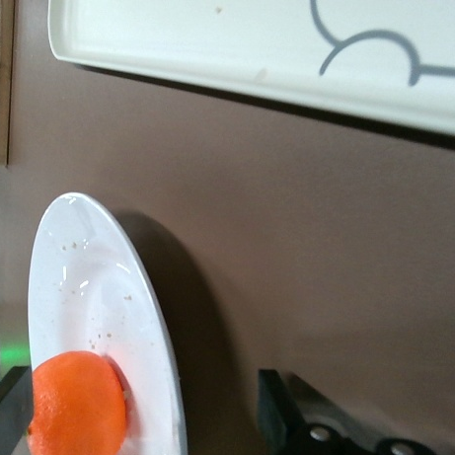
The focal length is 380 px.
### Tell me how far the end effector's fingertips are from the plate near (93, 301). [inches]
5.0

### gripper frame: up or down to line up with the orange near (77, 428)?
down

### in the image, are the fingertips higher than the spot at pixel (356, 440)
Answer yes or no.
Yes.

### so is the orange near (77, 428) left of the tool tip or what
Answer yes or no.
Yes.

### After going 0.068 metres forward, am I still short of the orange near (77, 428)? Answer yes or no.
No.

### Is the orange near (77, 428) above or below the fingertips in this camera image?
Below.

